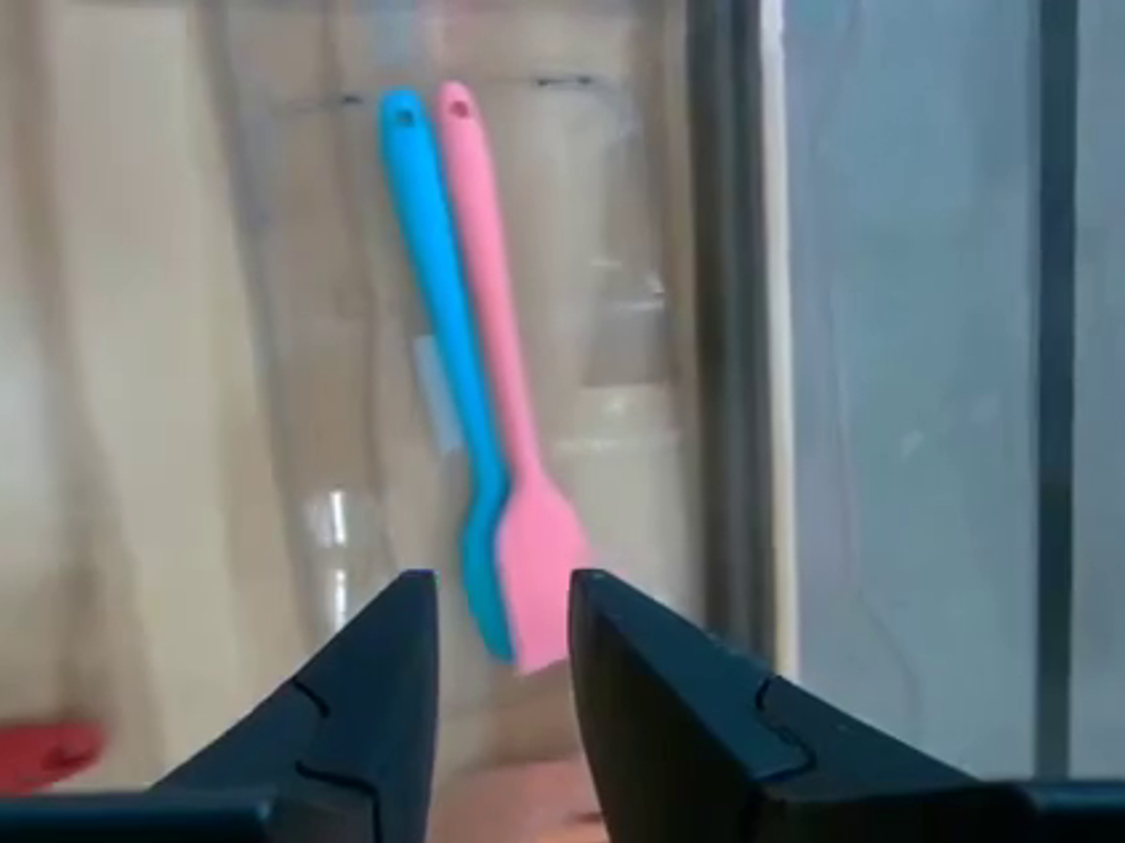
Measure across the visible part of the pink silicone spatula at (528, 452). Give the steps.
Actual span ~ 19.6 cm
Endpoints: (485, 132), (557, 662)
Span in the image = sqrt((557 - 485)**2 + (662 - 132)**2) = 535 px
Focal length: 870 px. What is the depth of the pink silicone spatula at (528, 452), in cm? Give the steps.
Depth = focal length * actual span / span in the image = 870 * 19.6 / 535 = 31.9 cm
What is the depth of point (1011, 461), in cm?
127.3
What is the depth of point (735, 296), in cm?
33.2
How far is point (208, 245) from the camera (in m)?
0.295
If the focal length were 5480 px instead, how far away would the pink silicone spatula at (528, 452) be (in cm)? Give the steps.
Depth = focal length * actual span / span in the image = 5480 * 19.6 / 535 = 200.8 cm
